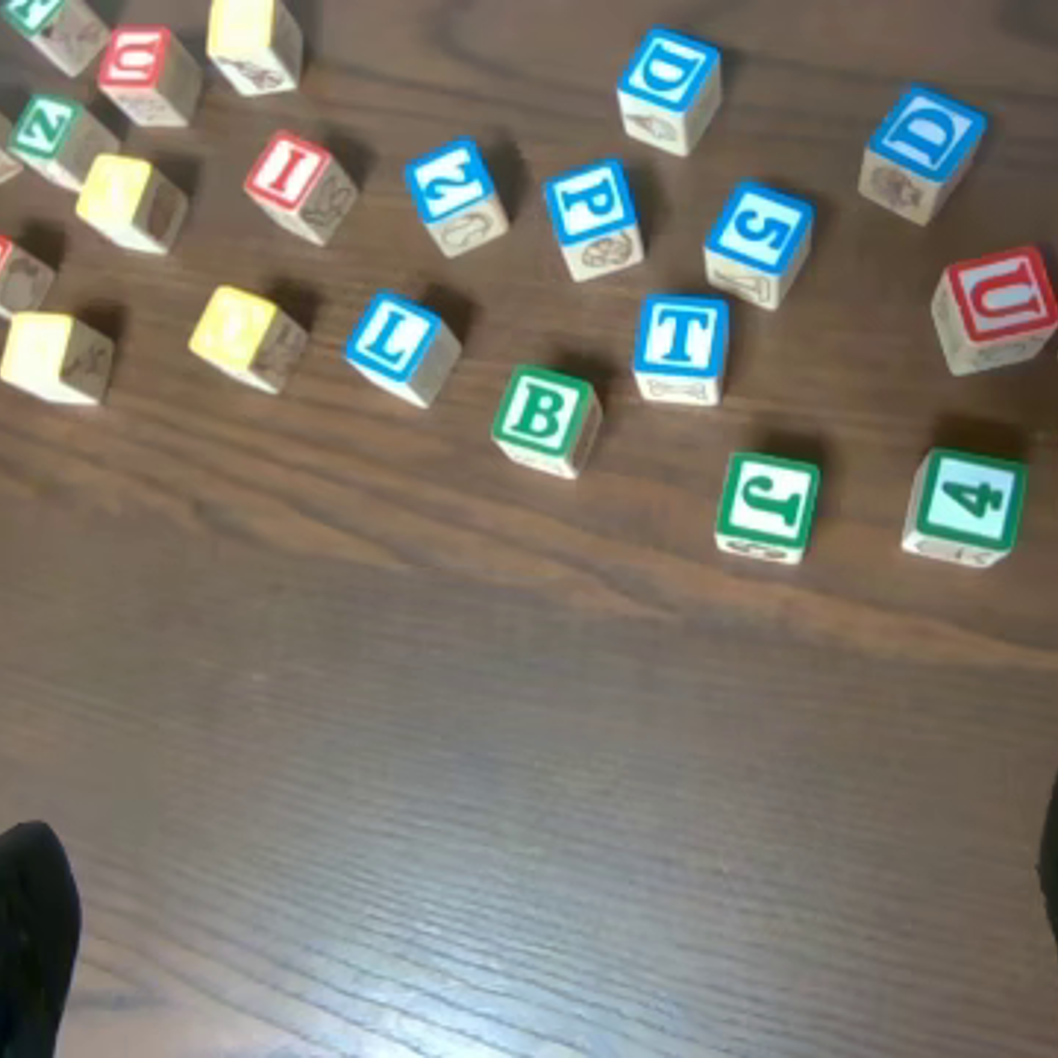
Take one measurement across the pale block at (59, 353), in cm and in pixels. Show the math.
Real size ~ 3.5 cm
Opposite edges: (47, 397), (69, 318)
Size in the image = sqrt((69 - 47)**2 + (397 - 318)**2) = 82 px
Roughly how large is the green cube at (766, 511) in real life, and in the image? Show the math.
Real size ~ 3.3 cm
Opposite edges: (758, 556), (776, 460)
Size in the image = sqrt((776 - 758)**2 + (556 - 460)**2) = 98 px
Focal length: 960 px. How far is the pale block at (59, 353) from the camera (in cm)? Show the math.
Distance = focal length * real size / size in the image = 960 * 3.5 / 82 = 41.0 cm
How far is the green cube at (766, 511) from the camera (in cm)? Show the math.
Distance = focal length * real size / size in the image = 960 * 3.3 / 98 = 32.3 cm
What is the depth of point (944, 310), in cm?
33.3
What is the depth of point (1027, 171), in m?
0.354
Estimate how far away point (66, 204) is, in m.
0.453
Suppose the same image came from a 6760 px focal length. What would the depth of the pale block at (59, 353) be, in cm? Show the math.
Distance = focal length * real size / size in the image = 6760 * 3.5 / 82 = 288.5 cm
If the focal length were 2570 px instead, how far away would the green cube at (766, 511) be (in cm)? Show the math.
Distance = focal length * real size / size in the image = 2570 * 3.3 / 98 = 86.5 cm
